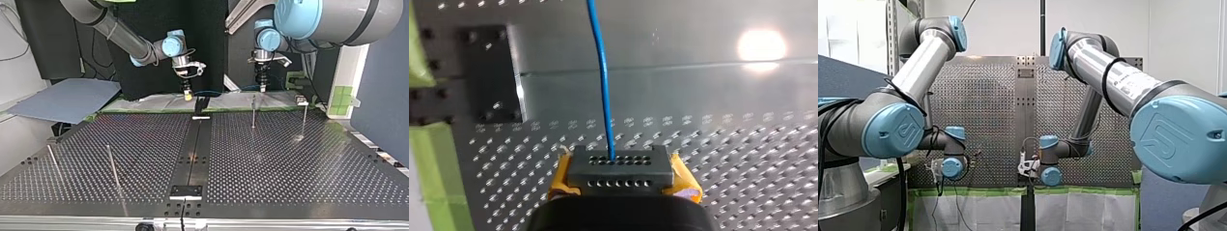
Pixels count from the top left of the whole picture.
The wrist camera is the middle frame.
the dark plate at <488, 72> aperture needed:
0.053 meters
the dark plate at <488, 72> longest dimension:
0.096 meters
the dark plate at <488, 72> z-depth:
0.294 meters
